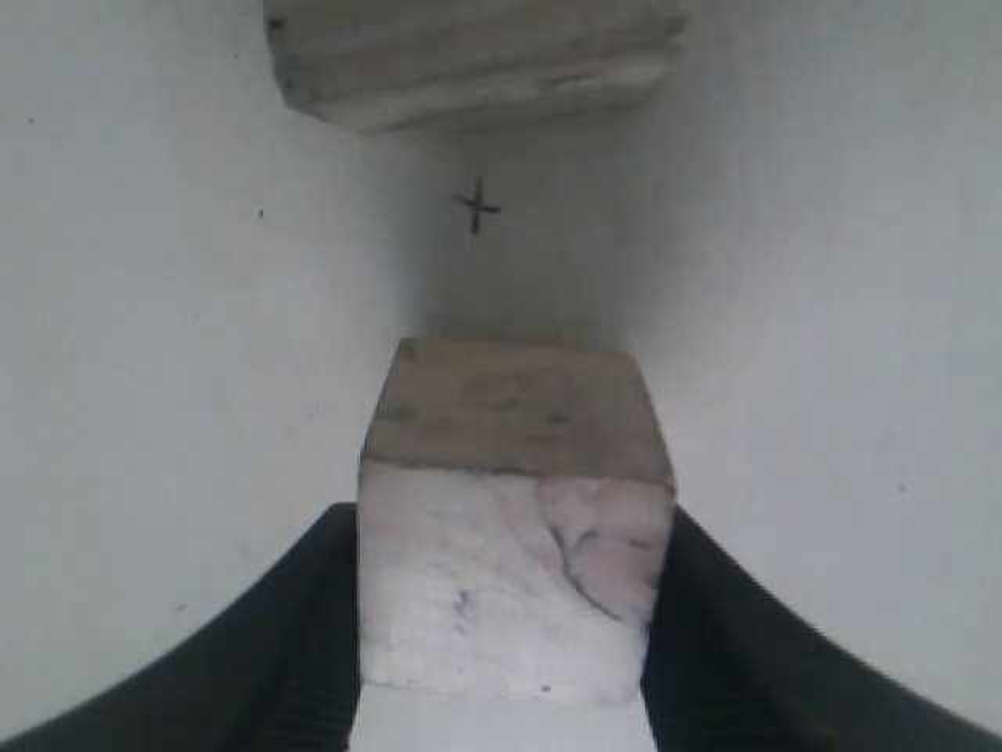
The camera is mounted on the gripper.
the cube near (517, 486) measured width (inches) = 1.5
